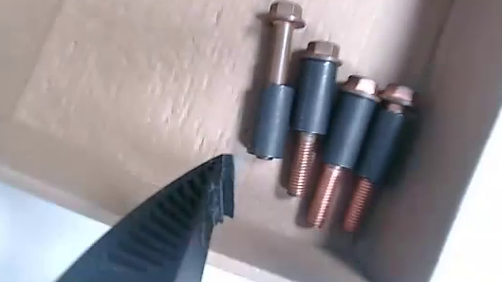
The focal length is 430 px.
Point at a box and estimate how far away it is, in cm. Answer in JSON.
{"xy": [106, 73], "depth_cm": 20.6}
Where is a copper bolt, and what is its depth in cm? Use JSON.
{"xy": [330, 179], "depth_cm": 20.1}
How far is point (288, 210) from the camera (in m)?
0.210
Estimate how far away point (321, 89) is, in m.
0.198
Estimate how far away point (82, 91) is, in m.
0.205
